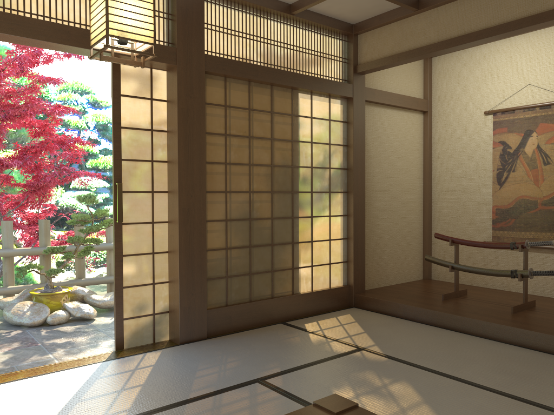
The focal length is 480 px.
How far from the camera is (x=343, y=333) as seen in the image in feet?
13.5

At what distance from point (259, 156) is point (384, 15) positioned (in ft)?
6.26

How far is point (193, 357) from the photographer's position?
139 inches

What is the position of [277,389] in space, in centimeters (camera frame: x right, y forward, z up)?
(0, 293, -111)

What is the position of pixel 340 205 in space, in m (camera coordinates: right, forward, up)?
(0.68, 5.10, 0.03)

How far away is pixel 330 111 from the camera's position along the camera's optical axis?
4.99 m

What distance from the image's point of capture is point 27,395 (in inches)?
112

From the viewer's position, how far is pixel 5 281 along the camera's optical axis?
5.53 m

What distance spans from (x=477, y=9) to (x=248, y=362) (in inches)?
135

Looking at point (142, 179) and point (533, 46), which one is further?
point (533, 46)

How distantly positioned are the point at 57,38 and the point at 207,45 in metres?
1.23

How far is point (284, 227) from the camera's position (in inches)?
182

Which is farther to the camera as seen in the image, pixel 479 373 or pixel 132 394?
pixel 479 373

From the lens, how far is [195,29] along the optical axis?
12.8ft

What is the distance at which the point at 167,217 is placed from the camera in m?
3.98

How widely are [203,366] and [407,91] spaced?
4.06m

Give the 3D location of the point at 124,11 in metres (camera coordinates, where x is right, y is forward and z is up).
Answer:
(-0.65, 2.06, 0.84)

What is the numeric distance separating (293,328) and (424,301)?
1401 mm

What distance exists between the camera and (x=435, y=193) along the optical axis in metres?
5.95

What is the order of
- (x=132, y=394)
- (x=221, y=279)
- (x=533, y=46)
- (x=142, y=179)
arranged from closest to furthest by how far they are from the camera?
(x=132, y=394) → (x=142, y=179) → (x=221, y=279) → (x=533, y=46)

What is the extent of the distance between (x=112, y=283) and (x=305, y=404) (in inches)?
168

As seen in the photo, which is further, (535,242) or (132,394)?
(535,242)

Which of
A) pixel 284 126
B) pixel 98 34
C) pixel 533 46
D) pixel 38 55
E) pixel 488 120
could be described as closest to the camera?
pixel 98 34
